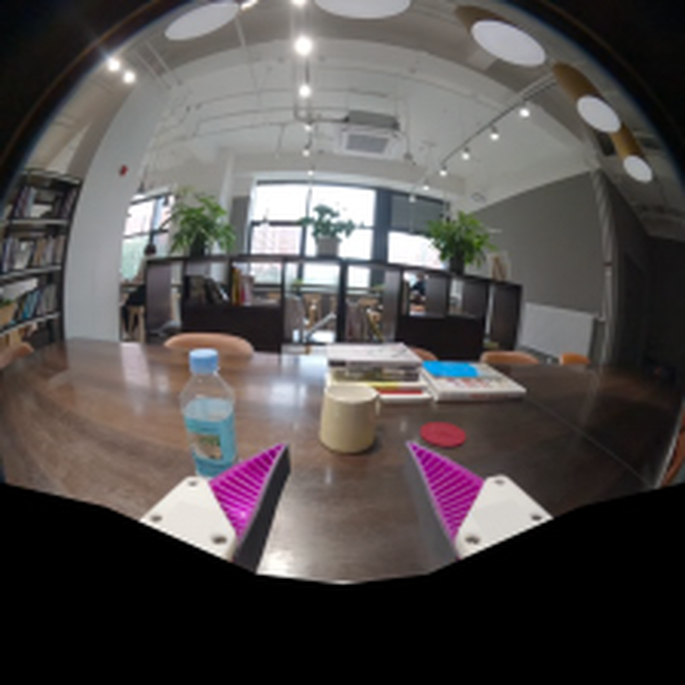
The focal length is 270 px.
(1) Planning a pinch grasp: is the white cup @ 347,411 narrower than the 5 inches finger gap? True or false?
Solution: True
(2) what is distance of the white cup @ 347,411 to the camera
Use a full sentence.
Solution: Along the camera's viewing axis, the white cup @ 347,411 is 14.8 inches out.
